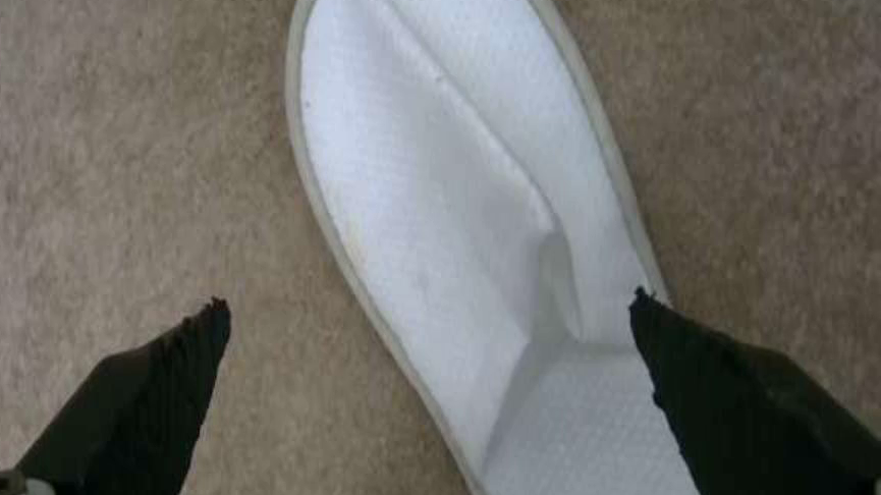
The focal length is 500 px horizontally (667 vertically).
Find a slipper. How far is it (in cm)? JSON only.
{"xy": [464, 177], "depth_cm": 17.5}
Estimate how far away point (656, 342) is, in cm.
11.2
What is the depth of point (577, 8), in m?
0.192
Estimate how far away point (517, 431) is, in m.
0.194
